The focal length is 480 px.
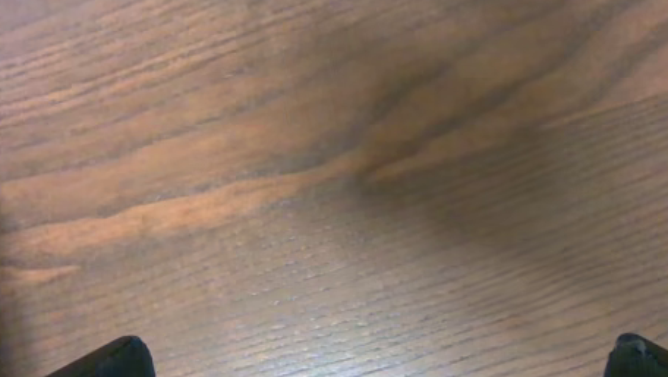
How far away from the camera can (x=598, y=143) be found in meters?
0.19

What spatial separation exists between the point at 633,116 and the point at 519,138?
4.7cm

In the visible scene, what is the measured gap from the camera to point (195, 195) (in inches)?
8.64

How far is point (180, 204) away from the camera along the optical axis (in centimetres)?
22.0

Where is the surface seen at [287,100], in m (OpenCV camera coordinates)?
(-0.020, -0.039, 0.217)

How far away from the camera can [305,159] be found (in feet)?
0.69

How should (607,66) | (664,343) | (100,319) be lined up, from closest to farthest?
(664,343) → (607,66) → (100,319)

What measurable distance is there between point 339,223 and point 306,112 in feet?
0.17

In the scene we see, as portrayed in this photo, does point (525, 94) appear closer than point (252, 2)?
Yes

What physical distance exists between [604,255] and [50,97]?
263mm

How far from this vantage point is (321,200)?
0.21 metres

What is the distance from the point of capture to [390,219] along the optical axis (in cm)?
19.9

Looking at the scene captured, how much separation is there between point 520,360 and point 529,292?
2.6cm

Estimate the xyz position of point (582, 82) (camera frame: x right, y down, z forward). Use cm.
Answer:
(10.4, -4.4, 19.1)

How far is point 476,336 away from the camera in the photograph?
18.4 cm

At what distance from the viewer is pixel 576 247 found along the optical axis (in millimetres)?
182

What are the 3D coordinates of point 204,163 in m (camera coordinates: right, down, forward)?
(-0.058, -0.011, 0.221)

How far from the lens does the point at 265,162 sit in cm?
21.5

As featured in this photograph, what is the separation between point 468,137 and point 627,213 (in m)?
0.07

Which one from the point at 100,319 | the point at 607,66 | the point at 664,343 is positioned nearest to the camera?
the point at 664,343

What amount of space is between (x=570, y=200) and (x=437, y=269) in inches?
2.39

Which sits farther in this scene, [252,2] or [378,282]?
[252,2]
